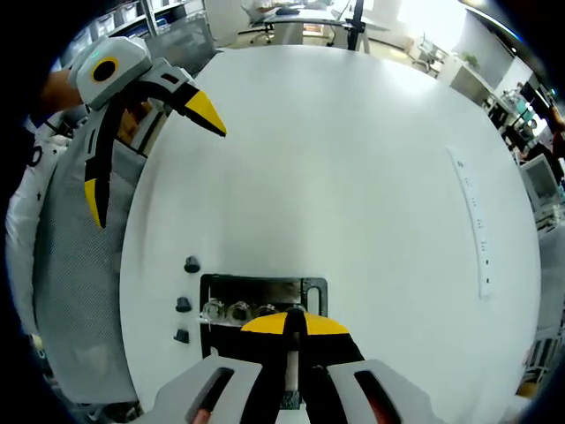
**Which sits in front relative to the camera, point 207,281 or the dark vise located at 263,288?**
the dark vise located at 263,288

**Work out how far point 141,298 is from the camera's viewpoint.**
approximately 18.0 centimetres

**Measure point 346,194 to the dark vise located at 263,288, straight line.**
approximately 15.0 centimetres

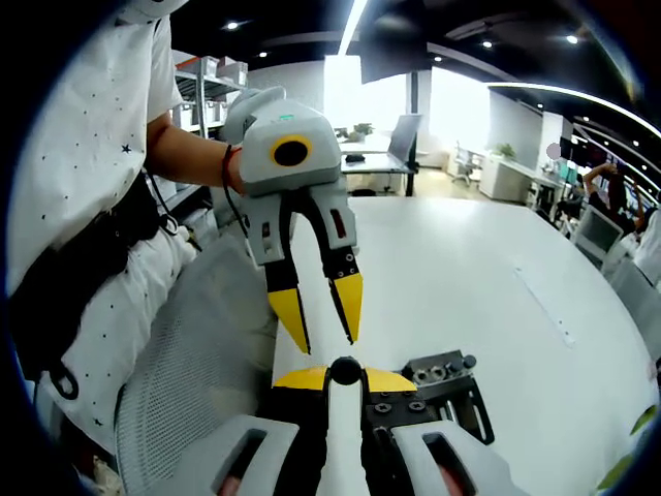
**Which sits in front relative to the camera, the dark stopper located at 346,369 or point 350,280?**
the dark stopper located at 346,369

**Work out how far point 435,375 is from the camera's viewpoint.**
approximately 22.8 centimetres

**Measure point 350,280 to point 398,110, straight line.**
approximately 473.6 centimetres

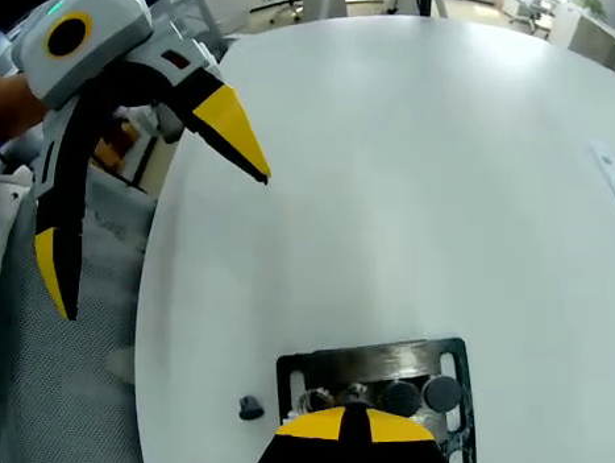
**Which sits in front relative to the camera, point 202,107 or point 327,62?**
point 202,107

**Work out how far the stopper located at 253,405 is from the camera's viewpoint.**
approximately 17.1 centimetres

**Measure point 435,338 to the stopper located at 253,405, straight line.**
approximately 14.3 centimetres

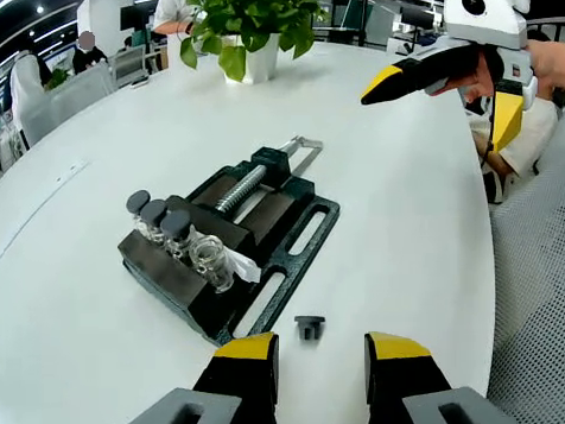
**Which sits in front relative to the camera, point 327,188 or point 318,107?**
point 327,188

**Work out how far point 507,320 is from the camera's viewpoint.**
approximately 13.6 centimetres

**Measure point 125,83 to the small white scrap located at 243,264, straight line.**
approximately 312.4 centimetres

